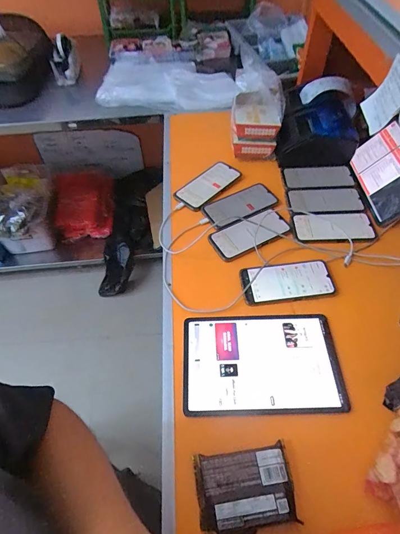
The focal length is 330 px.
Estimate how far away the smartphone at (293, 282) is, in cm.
61.7
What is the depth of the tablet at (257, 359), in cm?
53.3
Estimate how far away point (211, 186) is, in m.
0.77
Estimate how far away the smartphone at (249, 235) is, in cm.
68.8
